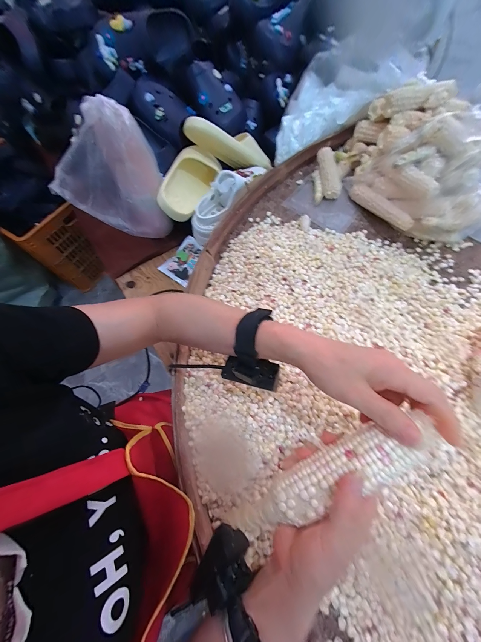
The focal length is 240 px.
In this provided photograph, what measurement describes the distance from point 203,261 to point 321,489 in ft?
1.272

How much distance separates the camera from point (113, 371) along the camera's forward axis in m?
1.094

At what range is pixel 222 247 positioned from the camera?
1.690ft

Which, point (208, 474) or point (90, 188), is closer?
point (208, 474)

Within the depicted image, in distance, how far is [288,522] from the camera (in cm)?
21.0

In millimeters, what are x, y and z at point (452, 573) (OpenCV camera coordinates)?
(242, 288, 269)

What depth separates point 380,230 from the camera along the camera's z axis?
1.800ft

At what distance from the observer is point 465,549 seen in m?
0.273

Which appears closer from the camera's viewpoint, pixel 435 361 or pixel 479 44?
pixel 435 361

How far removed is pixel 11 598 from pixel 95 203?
1.771ft

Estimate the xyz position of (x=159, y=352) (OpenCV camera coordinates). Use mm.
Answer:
(-162, 64, 471)

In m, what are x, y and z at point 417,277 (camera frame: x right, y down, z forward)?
(0.346, -0.085, 0.462)

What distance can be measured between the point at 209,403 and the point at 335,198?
1.730ft

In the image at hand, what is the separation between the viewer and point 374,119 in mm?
505

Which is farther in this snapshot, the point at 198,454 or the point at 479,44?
the point at 479,44

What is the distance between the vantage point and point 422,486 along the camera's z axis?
308 mm

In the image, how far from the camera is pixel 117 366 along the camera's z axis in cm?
110.0

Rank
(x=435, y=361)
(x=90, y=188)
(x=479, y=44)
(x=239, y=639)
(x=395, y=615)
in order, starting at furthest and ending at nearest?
(x=479, y=44)
(x=90, y=188)
(x=435, y=361)
(x=395, y=615)
(x=239, y=639)

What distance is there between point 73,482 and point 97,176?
478 mm

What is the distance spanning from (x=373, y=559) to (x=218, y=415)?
257mm

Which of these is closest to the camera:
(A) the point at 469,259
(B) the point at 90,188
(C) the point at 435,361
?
(C) the point at 435,361

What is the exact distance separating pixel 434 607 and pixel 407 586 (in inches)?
1.06

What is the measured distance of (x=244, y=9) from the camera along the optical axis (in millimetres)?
658
